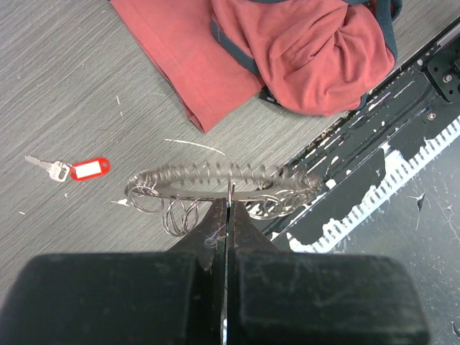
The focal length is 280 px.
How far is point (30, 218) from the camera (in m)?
0.34
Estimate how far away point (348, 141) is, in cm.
39.2
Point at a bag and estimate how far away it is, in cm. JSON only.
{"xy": [320, 53], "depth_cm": 31.7}
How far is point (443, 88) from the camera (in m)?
0.39
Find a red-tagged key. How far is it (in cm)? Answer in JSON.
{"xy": [98, 167], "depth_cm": 34.9}
